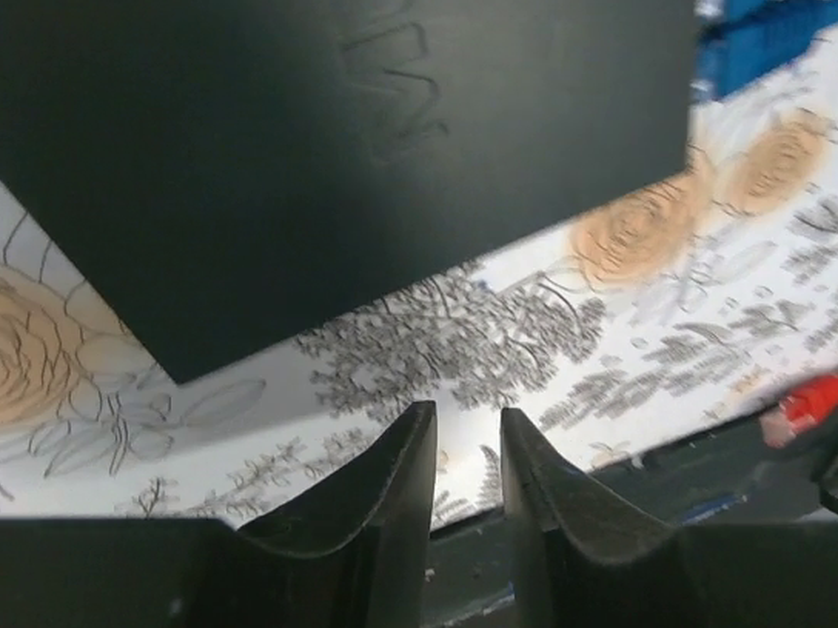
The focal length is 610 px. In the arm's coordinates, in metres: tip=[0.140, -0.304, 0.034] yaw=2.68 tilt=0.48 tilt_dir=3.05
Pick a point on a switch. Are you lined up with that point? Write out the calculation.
Switch: at (301, 143)
Spot straight below the gripper: (439, 379)
Error right in the picture ≈ -0.027 m
Error up in the picture ≈ 0.073 m
Picture right, in the arm's axes = (cos(yaw), sin(yaw)) = (cos(2.68), sin(2.68)) = (-0.895, 0.445)
Picture up, in the arm's axes = (-sin(yaw), cos(yaw)) = (-0.445, -0.895)
Move = error right × picture right + error up × picture up = -0.027 × (-0.895, 0.445) + 0.073 × (-0.445, -0.895) = (-0.008, -0.077) m
Goal = tip + move = (0.140, -0.304) + (-0.008, -0.077) = (0.132, -0.381) m
Distance to move = √((-0.008)² + (-0.077)²) = 0.077 m
Lined up (within 0.02 m)? 0.077 ≥ 0.02, so no
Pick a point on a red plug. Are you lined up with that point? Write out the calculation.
Red plug: at (807, 411)
Spot straight below the gripper: (439, 379)
Error right in the picture ≈ 0.151 m
Error up in the picture ≈ -0.066 m
Picture right, in the arm's axes = (cos(yaw), sin(yaw)) = (cos(2.68), sin(2.68)) = (-0.895, 0.445)
Picture up, in the arm's axes = (-sin(yaw), cos(yaw)) = (-0.445, -0.895)
Move = error right × picture right + error up × picture up = 0.151 × (-0.895, 0.445) + (-0.066) × (-0.445, -0.895) = (-0.106, 0.126) m
Goal = tip + move = (0.140, -0.304) + (-0.106, 0.126) = (0.034, -0.178) m
Distance to move = √((-0.106)² + 0.126²) = 0.165 m
Lined up (within 0.02 m)? 0.165 ≥ 0.02, so no
